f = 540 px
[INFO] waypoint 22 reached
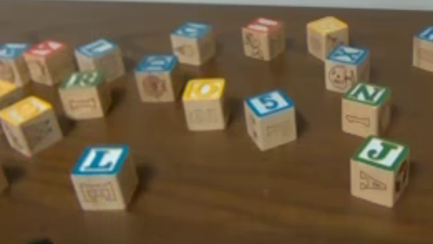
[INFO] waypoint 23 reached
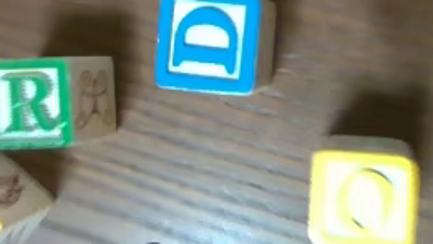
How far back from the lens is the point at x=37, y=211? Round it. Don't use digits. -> eight inches
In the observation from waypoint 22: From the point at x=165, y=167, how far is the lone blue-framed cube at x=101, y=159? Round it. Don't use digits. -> two inches
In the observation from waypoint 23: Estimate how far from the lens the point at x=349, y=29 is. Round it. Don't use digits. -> seven inches
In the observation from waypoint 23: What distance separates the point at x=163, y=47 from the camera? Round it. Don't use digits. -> seven inches
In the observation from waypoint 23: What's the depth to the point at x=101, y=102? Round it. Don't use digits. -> eight inches
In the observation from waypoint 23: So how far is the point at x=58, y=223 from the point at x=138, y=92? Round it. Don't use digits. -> two inches
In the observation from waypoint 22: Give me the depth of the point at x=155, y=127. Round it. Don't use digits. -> eighteen inches
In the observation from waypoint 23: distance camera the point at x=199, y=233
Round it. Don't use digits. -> eight inches
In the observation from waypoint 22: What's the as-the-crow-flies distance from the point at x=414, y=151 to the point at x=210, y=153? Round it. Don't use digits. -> six inches
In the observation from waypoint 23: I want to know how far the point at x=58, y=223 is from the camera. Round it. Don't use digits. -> nine inches
